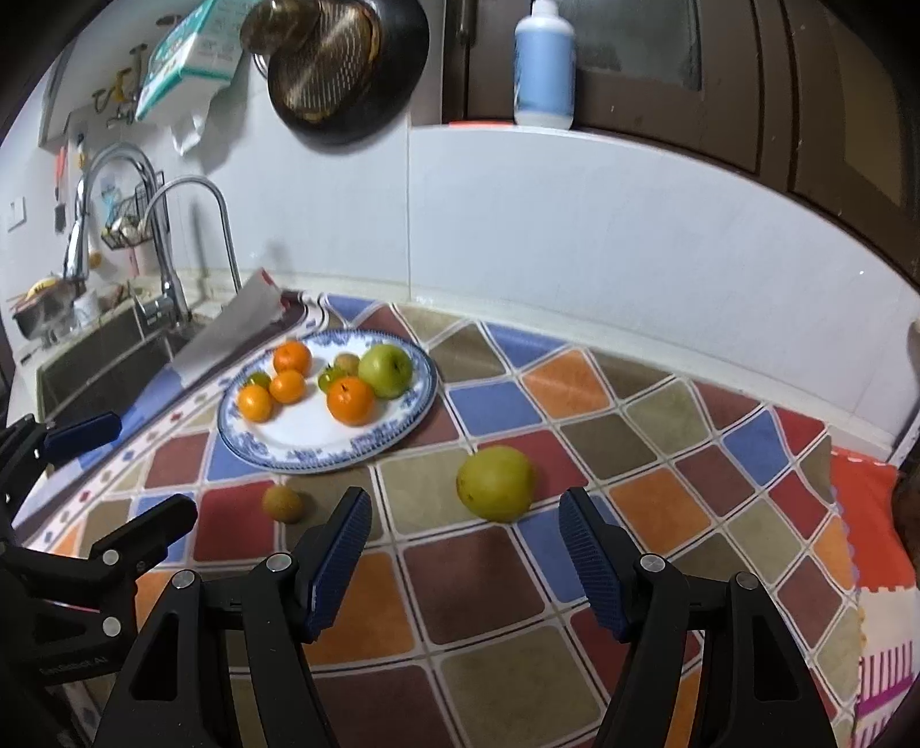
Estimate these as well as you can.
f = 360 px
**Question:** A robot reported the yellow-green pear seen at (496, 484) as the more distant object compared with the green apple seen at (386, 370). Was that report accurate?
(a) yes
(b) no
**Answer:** (b) no

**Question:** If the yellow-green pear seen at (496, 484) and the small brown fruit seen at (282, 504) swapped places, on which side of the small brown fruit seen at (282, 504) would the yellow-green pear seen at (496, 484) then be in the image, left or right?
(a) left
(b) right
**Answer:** (a) left

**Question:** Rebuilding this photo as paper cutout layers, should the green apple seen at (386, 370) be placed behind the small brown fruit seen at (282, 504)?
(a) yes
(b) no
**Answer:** (a) yes

